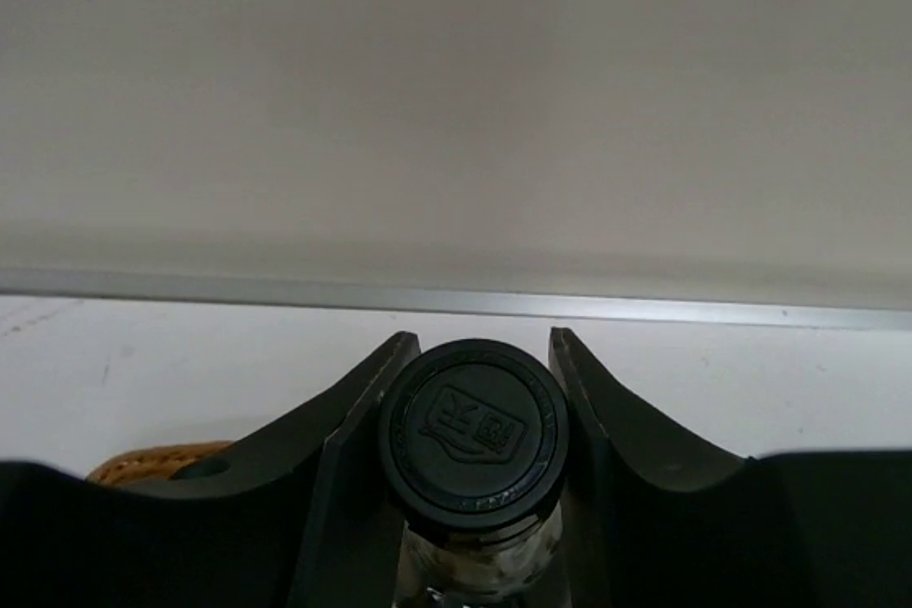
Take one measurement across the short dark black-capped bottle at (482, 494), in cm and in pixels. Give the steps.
Actual size: about 2.5 cm
Edges: (396, 496), (559, 493)
Size in pixels = sqrt((559 - 396)^2 + (496 - 493)^2) = 163 px
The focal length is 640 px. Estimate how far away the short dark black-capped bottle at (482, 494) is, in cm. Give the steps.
Depth = focal length * actual size / size in pixels = 640 * 2.5 / 163 = 9.8 cm
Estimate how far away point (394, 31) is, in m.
0.338
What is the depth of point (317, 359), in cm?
50.5
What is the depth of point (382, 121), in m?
0.397
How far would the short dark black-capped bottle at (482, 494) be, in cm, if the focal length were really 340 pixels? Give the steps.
Depth = focal length * actual size / size in pixels = 340 * 2.5 / 163 = 5.2 cm
